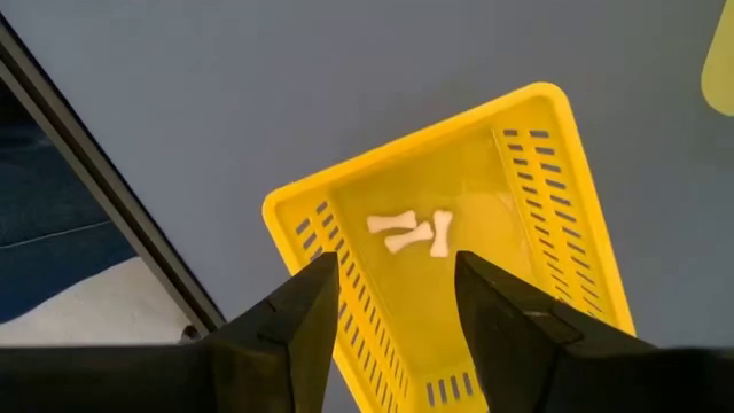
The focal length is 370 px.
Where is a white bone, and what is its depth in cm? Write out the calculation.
Pixel: (421, 234)
Endpoints: (386, 247), (430, 229)
Apparent size = sqrt((430 - 386)**2 + (247 - 229)**2) = 48 px
Real size ~ 2.5 cm
Depth = focal length * real size / apparent size = 370 * 2.5 / 48 = 19.3 cm
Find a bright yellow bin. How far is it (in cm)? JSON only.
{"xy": [493, 166], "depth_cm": 18.3}
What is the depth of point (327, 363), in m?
0.086
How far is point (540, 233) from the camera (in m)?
0.179
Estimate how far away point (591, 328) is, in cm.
6.3
